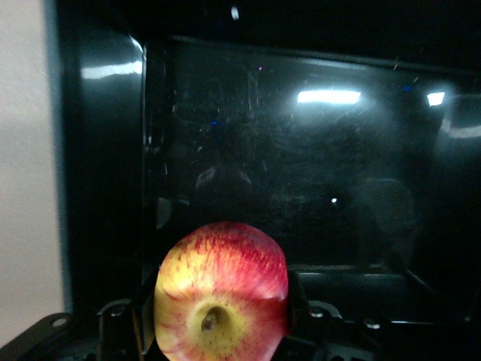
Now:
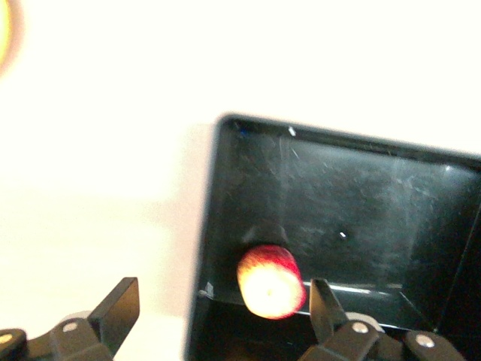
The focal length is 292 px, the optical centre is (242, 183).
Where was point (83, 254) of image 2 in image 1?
out of view
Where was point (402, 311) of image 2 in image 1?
[419, 300]
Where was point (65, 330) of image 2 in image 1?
on the gripper
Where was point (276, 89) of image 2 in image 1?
out of view
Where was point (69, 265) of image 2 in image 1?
out of view
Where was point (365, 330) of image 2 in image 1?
on the gripper
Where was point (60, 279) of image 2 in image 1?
out of view
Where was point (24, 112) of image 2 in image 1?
out of view
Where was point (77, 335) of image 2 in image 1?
on the gripper
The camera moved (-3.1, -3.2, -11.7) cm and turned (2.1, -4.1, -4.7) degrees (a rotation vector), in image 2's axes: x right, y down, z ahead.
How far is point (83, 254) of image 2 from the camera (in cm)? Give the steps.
Match in image 1: out of view, so can't triangulate
Estimated depth ≈ 36.5 cm
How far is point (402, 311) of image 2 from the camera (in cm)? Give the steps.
Match in image 1: (419, 300)
Lens distortion: small
With the camera's turn undone = (419, 300) rotated by (-2.1, 4.1, 4.7) degrees = (441, 335)
Parallax in x = 441 − 402 = 39 px
Pixels from centre = 441 − 242 = 199 px
Depth = (focal length × move right − pixels from centre × move ahead) / parallax = (292 × (-3.1) − 199 × (-11.7)) / 39 = (-905.2 − (-2328.3)) / 39 = 1423.1 / 39 = 36.5 cm
